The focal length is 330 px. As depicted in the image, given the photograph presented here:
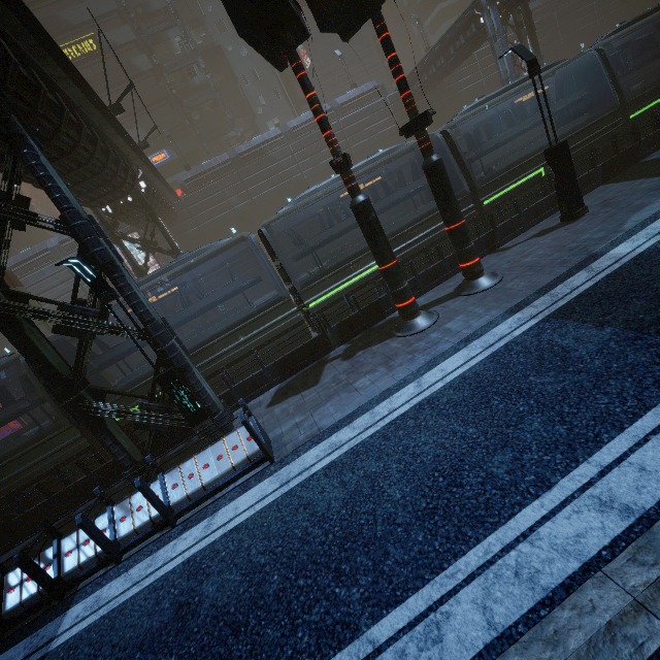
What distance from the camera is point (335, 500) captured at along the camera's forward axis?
532cm

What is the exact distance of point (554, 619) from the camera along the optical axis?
2887 mm

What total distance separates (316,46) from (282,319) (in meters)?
47.3

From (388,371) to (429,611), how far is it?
513 centimetres

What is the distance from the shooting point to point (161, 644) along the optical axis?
15.0 feet

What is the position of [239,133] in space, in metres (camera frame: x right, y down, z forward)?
(-11.31, -24.63, 41.38)

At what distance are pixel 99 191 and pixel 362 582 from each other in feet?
63.9

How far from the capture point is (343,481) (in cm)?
561

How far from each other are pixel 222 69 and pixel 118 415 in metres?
53.7

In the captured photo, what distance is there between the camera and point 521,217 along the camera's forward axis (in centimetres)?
1236

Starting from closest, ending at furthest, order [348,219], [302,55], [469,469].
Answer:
1. [469,469]
2. [348,219]
3. [302,55]

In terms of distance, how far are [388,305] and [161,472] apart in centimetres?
822

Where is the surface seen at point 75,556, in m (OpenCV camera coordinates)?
(-5.22, 4.65, 6.77)

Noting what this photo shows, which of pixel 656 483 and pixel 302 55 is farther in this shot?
pixel 302 55

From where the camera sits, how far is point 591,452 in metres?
4.03

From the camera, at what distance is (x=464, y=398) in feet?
19.6

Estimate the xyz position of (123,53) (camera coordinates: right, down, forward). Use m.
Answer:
(-22.87, -30.63, 36.50)

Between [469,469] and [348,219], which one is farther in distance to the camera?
[348,219]

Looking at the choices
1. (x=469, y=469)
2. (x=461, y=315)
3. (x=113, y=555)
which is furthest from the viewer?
(x=461, y=315)

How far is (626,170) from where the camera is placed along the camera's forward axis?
43.0ft

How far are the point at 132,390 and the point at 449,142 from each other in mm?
14984

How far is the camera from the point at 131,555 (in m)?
6.62

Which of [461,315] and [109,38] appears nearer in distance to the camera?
[461,315]
